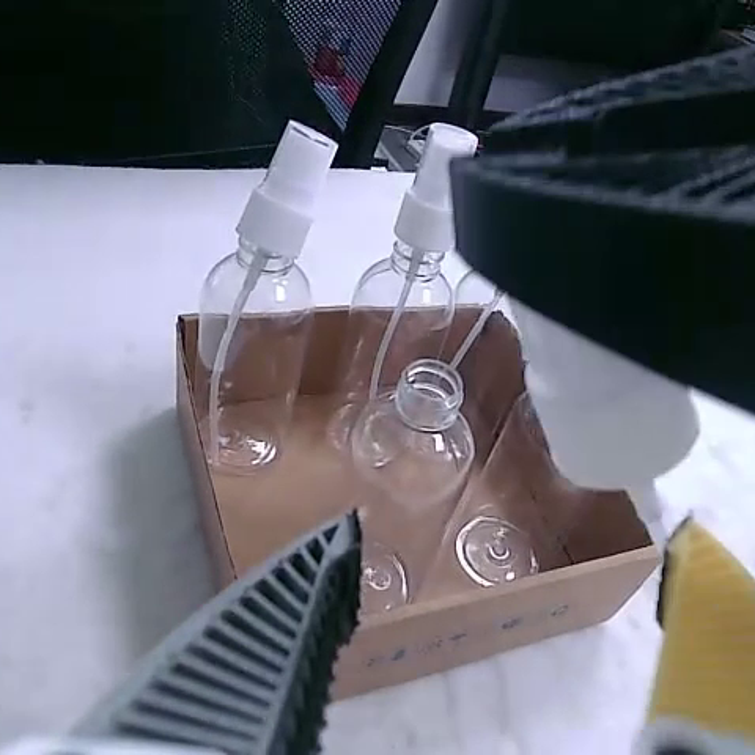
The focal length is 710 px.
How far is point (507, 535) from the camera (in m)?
0.315
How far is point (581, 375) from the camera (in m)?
0.091
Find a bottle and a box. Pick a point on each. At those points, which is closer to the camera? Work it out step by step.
Bottle: at (254, 294), depth ≈ 26.4 cm
Box: at (254, 515), depth ≈ 30.9 cm
Compare the depths: 26.4 < 30.9
Answer: bottle
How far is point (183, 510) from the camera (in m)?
0.305
